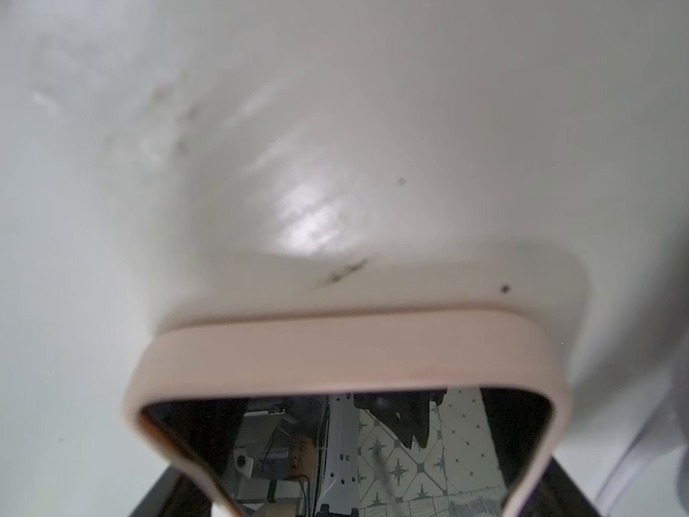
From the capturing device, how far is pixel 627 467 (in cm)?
9.1

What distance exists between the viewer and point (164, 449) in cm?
6.7

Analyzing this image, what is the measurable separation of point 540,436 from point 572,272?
2.7cm

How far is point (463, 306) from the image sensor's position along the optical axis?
0.055 meters

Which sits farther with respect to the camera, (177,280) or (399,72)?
(177,280)

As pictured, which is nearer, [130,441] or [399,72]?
[399,72]

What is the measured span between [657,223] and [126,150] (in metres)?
0.061

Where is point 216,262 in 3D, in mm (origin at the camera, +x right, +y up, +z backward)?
(-17, 0, -53)

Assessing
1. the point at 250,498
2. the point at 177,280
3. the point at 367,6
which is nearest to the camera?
the point at 367,6

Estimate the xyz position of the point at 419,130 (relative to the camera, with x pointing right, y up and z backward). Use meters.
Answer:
(0.008, 0.012, -0.039)

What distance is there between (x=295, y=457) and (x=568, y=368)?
0.171 ft

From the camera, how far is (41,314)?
0.210ft

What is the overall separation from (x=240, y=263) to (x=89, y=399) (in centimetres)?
5.6

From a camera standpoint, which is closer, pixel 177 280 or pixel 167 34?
pixel 167 34

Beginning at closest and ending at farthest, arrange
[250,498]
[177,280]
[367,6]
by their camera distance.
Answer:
[367,6], [177,280], [250,498]

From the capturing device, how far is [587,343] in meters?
0.060

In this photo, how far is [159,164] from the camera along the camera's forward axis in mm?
44

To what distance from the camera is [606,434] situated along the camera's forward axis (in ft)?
0.265

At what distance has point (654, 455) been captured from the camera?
8.6 centimetres

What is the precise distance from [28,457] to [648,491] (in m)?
0.168

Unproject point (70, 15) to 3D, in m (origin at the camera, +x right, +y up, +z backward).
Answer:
(-0.025, 0.021, -0.035)

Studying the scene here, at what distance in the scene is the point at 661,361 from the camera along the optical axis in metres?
0.062
